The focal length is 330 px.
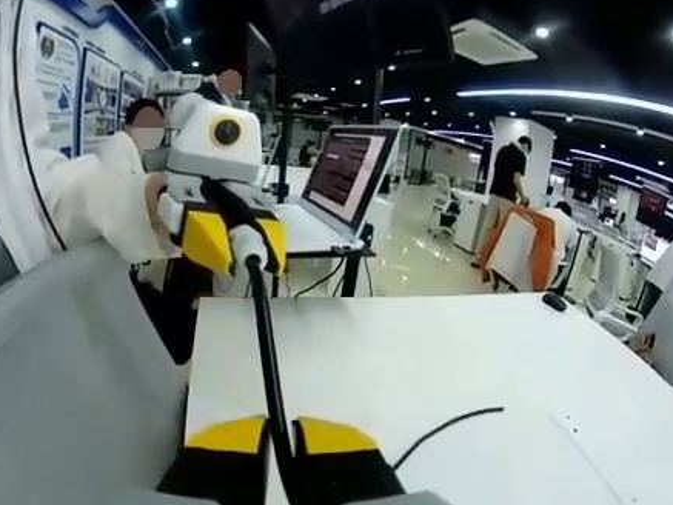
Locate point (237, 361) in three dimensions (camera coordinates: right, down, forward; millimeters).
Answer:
(-153, 172, 475)

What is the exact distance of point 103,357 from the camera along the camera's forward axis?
25.6cm

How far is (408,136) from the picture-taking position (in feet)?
17.198

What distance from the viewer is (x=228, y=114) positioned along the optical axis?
0.782ft

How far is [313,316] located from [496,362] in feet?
1.284

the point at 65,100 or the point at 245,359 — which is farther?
the point at 65,100

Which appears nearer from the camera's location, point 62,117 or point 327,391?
point 327,391

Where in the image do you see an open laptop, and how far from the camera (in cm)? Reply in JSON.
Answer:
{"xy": [348, 173], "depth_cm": 71.7}

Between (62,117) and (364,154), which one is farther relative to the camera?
(62,117)

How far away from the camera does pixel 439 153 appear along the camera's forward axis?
17.300 feet

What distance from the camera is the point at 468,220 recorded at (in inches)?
155.36

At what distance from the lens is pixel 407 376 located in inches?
19.82

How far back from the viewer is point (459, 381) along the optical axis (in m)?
0.506

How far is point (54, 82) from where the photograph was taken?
1.388 m

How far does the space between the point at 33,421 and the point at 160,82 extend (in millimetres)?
5067

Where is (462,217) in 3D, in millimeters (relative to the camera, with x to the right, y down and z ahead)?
(1683, -469, 4068)

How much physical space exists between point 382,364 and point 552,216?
2.256 meters

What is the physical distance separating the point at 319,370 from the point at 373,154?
0.428 metres
